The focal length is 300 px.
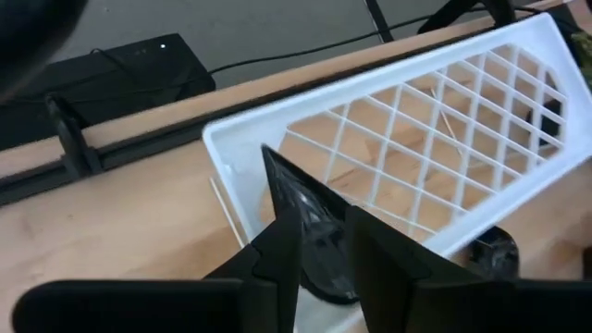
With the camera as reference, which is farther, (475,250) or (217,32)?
(217,32)

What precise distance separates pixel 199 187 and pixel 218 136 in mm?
151

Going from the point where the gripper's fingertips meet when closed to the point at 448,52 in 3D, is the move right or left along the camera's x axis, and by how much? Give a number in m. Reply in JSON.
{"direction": "right", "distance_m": 0.116}

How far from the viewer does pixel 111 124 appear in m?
0.29

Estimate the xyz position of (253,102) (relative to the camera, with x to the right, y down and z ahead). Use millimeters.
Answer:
(-50, -76, 339)

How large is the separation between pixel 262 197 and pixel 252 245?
0.11 metres

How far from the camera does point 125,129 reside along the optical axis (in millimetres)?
296

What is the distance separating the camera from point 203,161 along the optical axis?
316mm

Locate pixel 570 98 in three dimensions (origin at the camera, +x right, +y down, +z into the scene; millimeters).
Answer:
(260, -68, 283)

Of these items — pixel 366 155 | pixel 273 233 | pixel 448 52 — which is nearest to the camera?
pixel 273 233

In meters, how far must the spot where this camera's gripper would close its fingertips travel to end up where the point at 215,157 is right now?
0.09

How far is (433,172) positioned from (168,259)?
1.117 ft

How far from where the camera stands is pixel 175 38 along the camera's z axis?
69.3 cm

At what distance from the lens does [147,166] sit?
298mm

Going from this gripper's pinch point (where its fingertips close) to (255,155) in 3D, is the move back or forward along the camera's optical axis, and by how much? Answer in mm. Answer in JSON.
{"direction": "forward", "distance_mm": 75}

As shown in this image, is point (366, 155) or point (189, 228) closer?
point (189, 228)

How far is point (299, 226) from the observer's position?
0.09 meters

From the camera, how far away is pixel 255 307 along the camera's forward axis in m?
0.04

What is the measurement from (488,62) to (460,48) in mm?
33

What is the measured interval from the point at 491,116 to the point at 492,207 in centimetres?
8.3

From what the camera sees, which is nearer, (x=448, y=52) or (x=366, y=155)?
(x=448, y=52)

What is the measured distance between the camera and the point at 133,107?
0.64 m

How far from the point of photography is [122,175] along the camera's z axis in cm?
28.9

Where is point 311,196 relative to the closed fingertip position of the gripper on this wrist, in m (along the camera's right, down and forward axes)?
(-0.003, -0.004, 0.057)

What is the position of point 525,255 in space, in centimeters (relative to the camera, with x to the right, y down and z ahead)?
(33.1, 12.6, 43.1)

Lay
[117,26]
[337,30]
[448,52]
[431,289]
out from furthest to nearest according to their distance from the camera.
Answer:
1. [337,30]
2. [117,26]
3. [448,52]
4. [431,289]

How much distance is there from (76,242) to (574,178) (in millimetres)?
701
